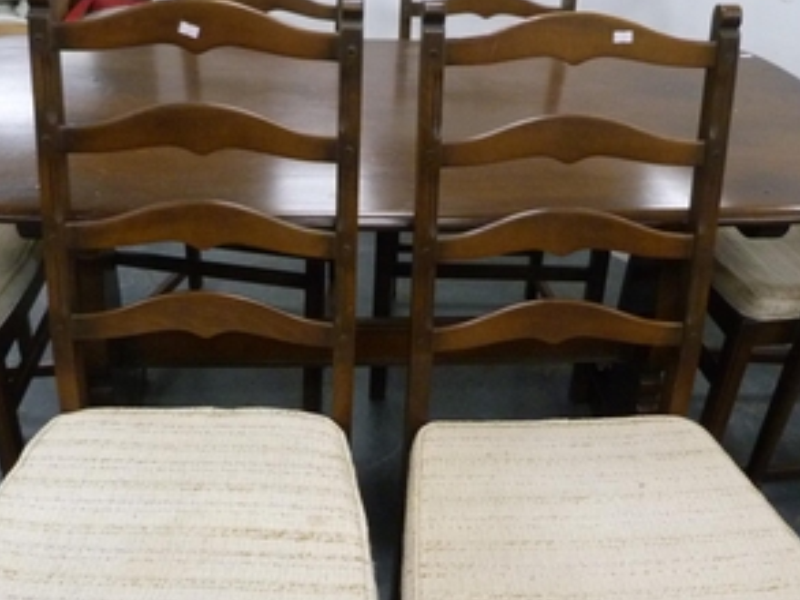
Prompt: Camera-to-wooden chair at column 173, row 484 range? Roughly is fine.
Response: Maybe 5 feet.

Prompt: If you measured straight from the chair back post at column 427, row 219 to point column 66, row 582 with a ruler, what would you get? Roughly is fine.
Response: About 2 feet apart.

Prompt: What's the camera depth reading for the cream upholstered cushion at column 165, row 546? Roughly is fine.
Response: That's 5 feet.

